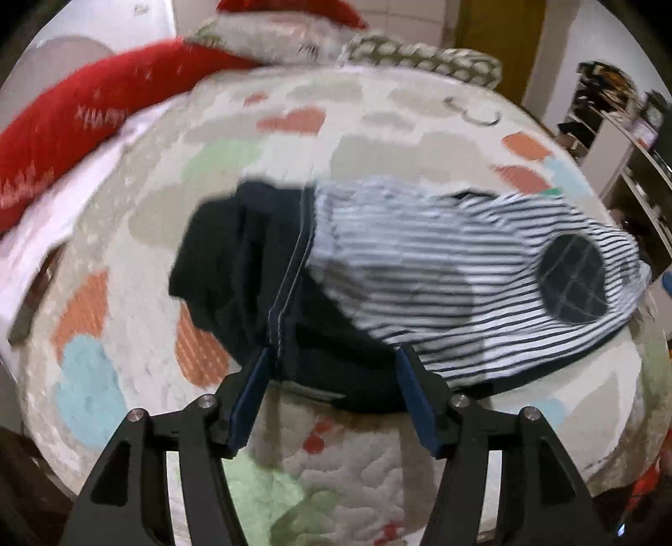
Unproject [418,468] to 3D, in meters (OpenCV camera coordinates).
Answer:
(0.045, 0.100, 0.107)

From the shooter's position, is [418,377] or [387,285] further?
[387,285]

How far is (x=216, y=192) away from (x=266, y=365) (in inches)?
6.97

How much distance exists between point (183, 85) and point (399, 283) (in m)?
0.66

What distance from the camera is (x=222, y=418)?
67 millimetres

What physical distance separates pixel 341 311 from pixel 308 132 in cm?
23.8

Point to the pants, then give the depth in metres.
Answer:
[441,269], 0.142 metres

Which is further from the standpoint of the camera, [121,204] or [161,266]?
[121,204]

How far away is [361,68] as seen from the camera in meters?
0.46

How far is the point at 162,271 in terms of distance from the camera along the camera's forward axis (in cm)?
16.6

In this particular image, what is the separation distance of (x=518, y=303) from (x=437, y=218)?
0.08 meters

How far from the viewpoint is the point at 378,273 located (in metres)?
0.14

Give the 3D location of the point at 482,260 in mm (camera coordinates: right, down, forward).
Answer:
(96, -14, 146)

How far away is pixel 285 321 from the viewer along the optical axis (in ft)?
0.38

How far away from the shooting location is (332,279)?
133mm

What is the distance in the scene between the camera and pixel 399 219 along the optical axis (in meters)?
0.16

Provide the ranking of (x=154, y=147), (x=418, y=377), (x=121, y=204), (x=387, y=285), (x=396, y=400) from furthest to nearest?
(x=154, y=147) → (x=121, y=204) → (x=387, y=285) → (x=396, y=400) → (x=418, y=377)

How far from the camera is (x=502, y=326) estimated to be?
0.13 meters
